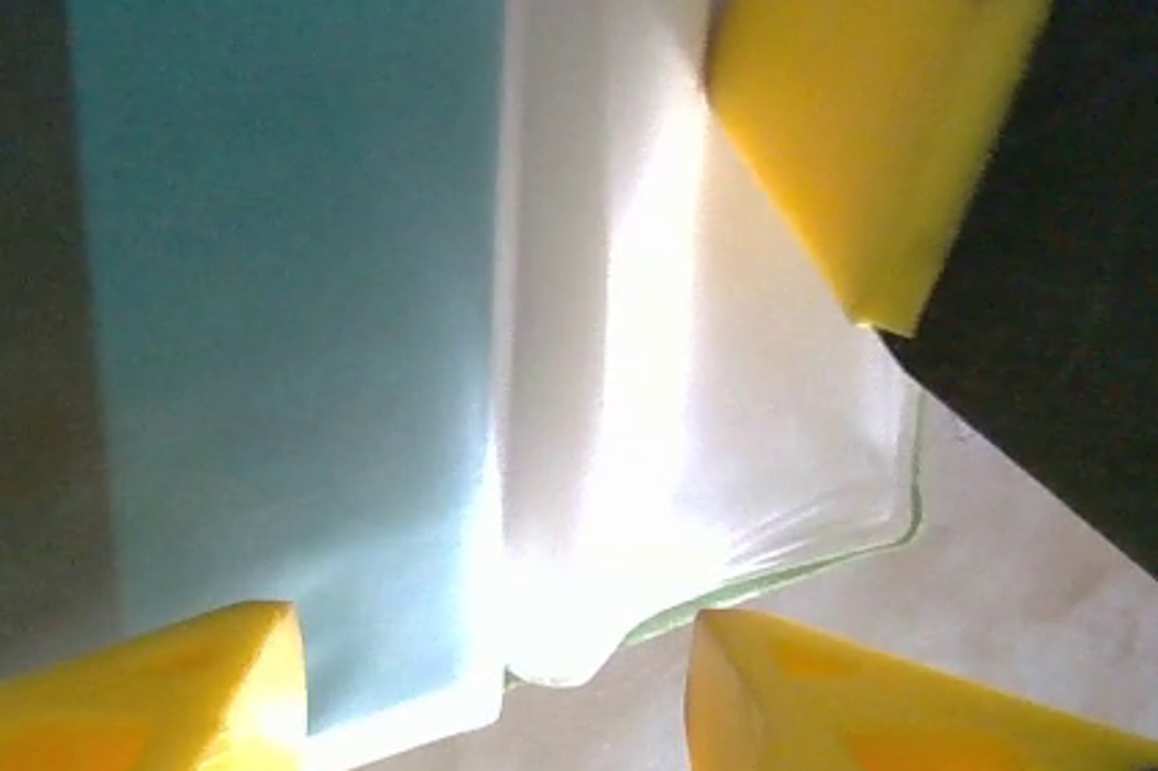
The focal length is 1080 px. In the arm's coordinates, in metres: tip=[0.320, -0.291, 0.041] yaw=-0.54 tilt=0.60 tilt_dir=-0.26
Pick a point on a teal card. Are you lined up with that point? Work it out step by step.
Teal card: at (179, 149)
Spot straight below the gripper: (371, 540)
Error right in the picture ≈ -0.016 m
Error up in the picture ≈ 0.043 m
Picture right, in the arm's axes = (cos(yaw), sin(yaw)) = (cos(-0.54), sin(-0.54)) = (0.858, -0.514)
Picture up, in the arm's axes = (-sin(yaw), cos(yaw)) = (0.514, 0.858)
Move = error right × picture right + error up × picture up = -0.016 × (0.858, -0.514) + 0.043 × (0.514, 0.858) = (0.008, 0.045) m
New position = tip + move = (0.320, -0.291) + (0.008, 0.045) = (0.328, -0.246) m
Length of the move = √(0.008² + 0.045²) = 0.046 m
Lined up (within 0.02 m)? 0.046 ≥ 0.02, so no
